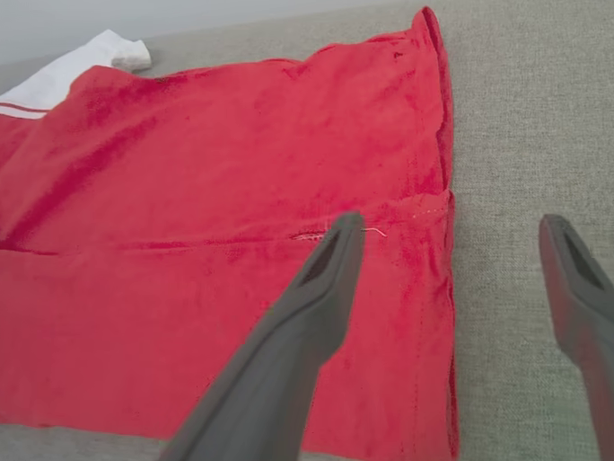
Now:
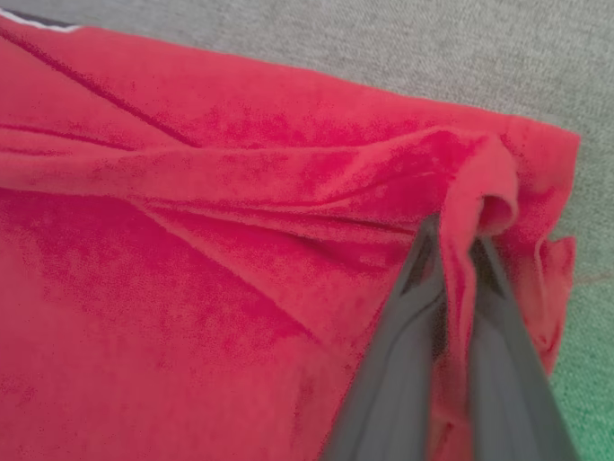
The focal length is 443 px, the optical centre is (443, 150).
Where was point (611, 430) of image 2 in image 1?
[538, 430]
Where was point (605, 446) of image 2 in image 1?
[537, 441]
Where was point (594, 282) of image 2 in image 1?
[508, 341]
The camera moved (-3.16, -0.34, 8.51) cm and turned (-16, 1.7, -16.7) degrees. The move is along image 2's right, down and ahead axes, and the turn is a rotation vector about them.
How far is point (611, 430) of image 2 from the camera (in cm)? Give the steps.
Match in image 1: (538, 430)
Lens distortion: small
With the camera's turn undone = (538, 430) rotated by (16, -1.7, 16.7) degrees = (456, 291)
Disparity in x = 456 − 611 = -155 px
Pixels from centre = 456 − 443 = 13 px
Depth = (focal length × move right − pixels from centre × move ahead) ÷ disparity = (443 × (-3.16) − 13 × 8.51) ÷ (-155) = (-1399.88 − 110.63) ÷ (-155) = -1510.51 ÷ (-155) = 9.7 cm
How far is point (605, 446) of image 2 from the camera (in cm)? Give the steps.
Match in image 1: (537, 441)
Lens distortion: small
With the camera's turn undone = (537, 441) rotated by (16, -1.7, 16.7) degrees = (453, 299)
Disparity in x = 453 − 605 = -152 px
Pixels from centre = 453 − 443 = 10 px
Depth = (focal length × move right − pixels from centre × move ahead) ÷ disparity = (443 × (-3.16) − 10 × 8.51) ÷ (-152) = (-1399.88 − 85.1) ÷ (-152) = -1484.98 ÷ (-152) = 9.8 cm
